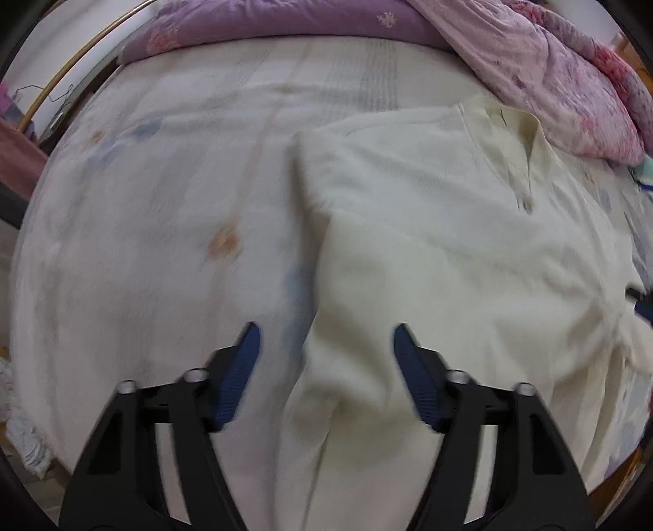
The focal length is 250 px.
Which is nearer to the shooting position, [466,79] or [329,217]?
[329,217]

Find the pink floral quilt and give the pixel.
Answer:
(571,82)

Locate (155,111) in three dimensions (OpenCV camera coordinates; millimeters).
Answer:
(-266, -234, 264)

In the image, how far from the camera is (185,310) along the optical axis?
0.191m

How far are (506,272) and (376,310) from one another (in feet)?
0.442

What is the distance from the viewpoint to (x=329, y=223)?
0.198m

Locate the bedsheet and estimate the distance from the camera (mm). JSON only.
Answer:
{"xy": [143, 244], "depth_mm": 207}

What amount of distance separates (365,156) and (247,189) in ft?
0.374

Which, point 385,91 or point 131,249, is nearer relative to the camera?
point 131,249

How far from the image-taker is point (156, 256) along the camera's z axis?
0.668 feet

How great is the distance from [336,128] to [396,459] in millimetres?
313

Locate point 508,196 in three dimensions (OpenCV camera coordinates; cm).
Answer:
(19.8, -7.3, 21.5)

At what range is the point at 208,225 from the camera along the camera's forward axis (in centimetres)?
21.2

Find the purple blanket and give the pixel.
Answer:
(285, 20)

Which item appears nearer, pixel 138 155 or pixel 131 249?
pixel 131 249

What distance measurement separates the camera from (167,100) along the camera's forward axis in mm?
270

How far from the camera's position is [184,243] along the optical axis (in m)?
0.207

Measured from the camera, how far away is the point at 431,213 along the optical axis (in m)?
0.204

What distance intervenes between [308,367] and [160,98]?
0.444 metres

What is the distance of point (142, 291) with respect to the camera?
0.194 metres
